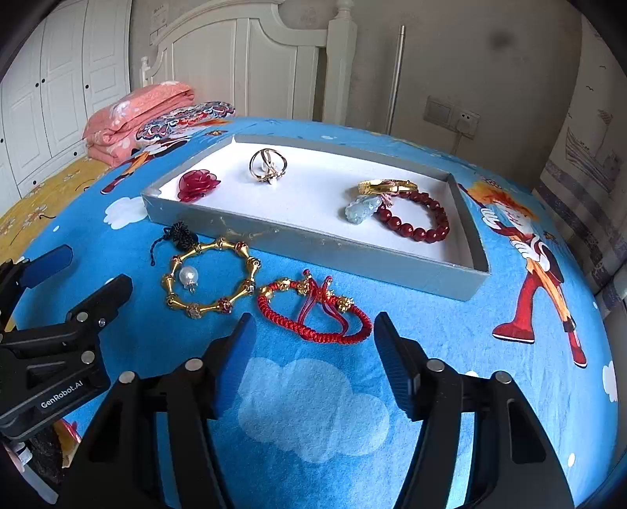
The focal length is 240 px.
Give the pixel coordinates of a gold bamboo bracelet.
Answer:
(211, 279)

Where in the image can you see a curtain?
(587, 157)

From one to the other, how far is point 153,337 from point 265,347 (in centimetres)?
7.4

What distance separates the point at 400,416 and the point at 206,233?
0.610ft

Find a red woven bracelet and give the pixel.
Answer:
(313, 314)

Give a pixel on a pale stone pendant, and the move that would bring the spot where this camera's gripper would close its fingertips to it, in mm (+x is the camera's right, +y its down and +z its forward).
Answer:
[362,208], offset (39, -80, 71)

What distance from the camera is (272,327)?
0.449 feet

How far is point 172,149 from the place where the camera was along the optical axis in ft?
1.12

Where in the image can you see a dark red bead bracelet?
(415, 219)

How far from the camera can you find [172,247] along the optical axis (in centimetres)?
17.7

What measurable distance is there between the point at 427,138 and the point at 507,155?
0.28 metres

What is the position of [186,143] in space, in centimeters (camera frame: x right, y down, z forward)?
(-23.3, -20.9, 35.8)

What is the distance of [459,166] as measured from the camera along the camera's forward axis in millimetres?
375

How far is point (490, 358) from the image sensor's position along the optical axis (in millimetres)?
122

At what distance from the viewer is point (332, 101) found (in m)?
0.68

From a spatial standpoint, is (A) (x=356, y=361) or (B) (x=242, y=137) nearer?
(A) (x=356, y=361)

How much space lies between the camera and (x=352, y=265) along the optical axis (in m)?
0.16

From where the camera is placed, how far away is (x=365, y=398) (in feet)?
0.36

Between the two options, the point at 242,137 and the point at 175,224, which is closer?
the point at 175,224

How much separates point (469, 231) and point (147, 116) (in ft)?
4.07

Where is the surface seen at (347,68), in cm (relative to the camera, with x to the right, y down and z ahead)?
(10.6, -62.1, 60.2)

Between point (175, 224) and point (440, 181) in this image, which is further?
point (440, 181)

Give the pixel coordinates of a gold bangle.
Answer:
(386,186)
